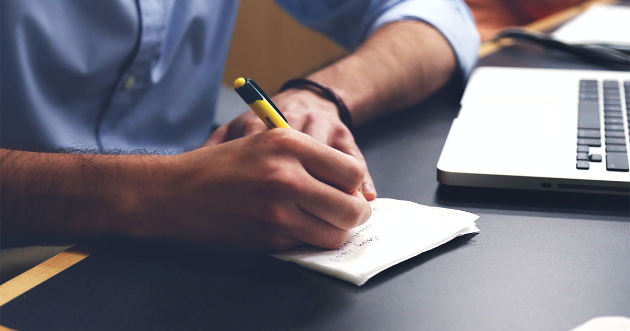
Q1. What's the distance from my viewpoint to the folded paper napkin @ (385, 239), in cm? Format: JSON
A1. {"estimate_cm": 57.3}

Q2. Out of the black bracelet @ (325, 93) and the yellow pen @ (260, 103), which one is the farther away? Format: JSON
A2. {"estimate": "black bracelet"}

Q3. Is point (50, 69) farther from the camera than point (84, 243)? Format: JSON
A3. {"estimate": true}

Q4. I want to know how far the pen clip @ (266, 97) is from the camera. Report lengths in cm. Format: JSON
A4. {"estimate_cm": 58.5}

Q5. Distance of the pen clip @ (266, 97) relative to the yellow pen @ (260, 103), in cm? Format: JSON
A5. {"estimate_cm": 0.7}

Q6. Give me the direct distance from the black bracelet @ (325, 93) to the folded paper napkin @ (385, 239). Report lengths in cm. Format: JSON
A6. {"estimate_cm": 24.1}

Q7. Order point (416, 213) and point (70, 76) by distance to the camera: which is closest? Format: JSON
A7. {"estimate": "point (416, 213)"}

